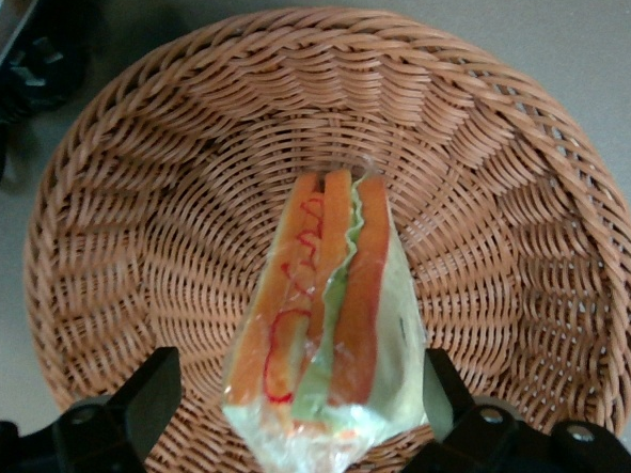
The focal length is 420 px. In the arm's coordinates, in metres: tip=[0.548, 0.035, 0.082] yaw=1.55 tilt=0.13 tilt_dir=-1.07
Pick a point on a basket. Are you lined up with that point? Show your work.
Basket: at (166, 185)
Going straight down, the gripper lands at: (305, 354)
Error right in the image ≈ -0.088 m
Error up in the image ≈ 0.057 m
Image right, in the arm's axes = (cos(yaw), sin(yaw)) = (cos(1.55), sin(1.55)) = (0.021, 1.000)
Image up, in the arm's axes = (-sin(yaw), cos(yaw)) = (-1.000, 0.021)
Move = error right × image right + error up × image up = -0.088 × (0.021, 1.000) + 0.057 × (-1.000, 0.021) = (-0.059, -0.087) m
Goal = tip + move = (0.548, 0.035) + (-0.059, -0.087) = (0.489, -0.052) m
Distance to move = √((-0.059)² + (-0.087)²) = 0.105 m
Lined up (within 0.02 m)? 0.105 ≥ 0.02, so no
